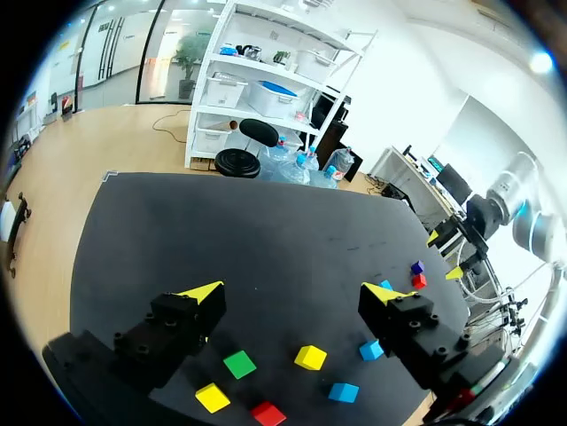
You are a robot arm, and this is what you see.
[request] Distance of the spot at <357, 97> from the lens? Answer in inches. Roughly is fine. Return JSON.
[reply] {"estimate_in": 71}
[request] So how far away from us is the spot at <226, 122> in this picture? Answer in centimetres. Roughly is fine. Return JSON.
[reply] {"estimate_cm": 133}
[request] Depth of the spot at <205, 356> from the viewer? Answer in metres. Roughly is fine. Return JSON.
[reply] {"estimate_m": 0.17}
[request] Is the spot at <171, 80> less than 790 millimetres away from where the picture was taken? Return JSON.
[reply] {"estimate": false}
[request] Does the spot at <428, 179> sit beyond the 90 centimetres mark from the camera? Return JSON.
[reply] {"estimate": true}
